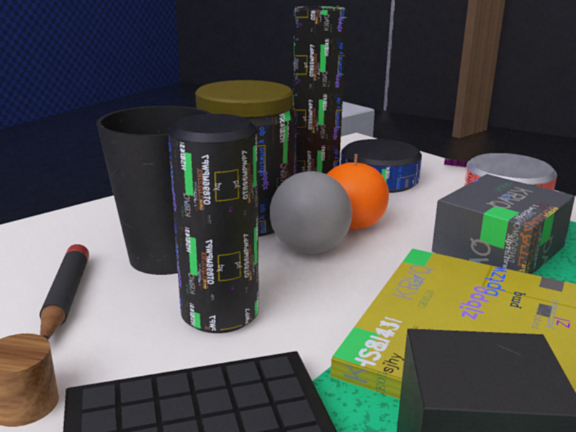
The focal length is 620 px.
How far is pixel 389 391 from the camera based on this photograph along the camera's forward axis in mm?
343

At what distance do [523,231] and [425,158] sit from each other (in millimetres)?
303

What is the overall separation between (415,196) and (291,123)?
0.178m

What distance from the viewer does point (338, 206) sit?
1.559 feet

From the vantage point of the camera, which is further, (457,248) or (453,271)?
(457,248)

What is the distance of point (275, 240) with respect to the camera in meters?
0.530

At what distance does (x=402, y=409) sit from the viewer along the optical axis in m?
0.283

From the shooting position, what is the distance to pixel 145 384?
329 millimetres

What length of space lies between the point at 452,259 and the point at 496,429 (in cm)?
24.3

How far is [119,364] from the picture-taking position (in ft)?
1.217

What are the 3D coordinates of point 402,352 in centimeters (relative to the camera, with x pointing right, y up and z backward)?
(6.7, -7.9, -35.8)

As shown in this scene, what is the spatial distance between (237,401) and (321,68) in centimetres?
34.7

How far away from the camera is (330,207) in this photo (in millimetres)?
471

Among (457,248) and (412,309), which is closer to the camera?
(412,309)

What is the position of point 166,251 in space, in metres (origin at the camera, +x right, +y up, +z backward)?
(-0.091, -0.027, -0.462)

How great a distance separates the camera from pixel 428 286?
0.429 metres
